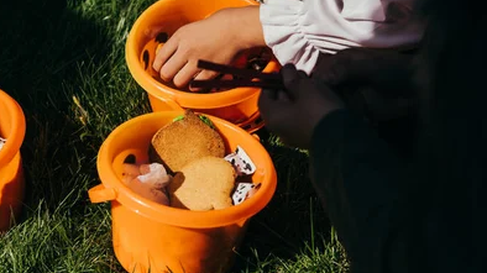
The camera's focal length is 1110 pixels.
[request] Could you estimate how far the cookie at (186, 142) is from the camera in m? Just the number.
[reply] 1.157
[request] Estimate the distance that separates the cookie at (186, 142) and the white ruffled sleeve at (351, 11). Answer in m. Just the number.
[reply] 0.217
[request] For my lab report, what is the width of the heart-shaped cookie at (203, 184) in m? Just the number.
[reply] 0.071
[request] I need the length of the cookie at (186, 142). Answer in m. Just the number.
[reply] 0.073
